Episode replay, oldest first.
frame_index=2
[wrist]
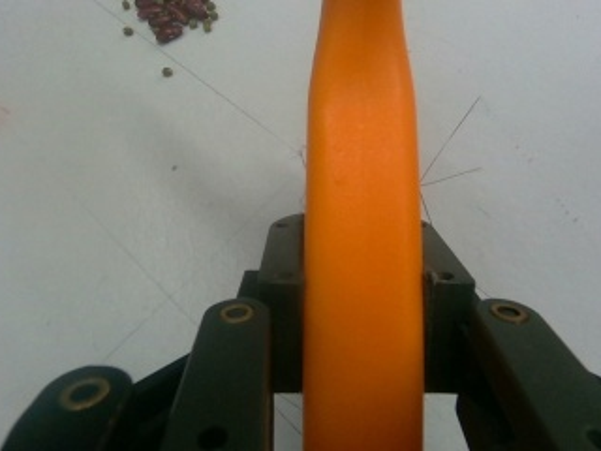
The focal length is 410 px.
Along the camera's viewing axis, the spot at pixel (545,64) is 8.5 in out.
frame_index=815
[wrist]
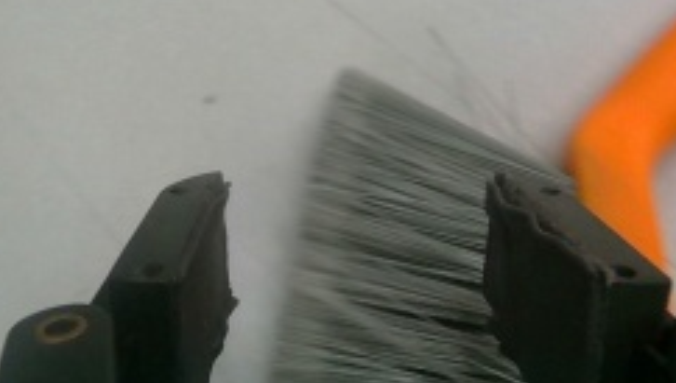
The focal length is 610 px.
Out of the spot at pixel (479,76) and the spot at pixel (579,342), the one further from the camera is the spot at pixel (479,76).
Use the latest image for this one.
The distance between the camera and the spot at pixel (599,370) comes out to 2.8 in.
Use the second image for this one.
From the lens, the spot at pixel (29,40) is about 7.4 in away.
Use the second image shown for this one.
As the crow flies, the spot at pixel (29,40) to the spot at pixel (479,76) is 5.5 in.
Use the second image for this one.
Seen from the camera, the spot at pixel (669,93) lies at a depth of 6.0 in.
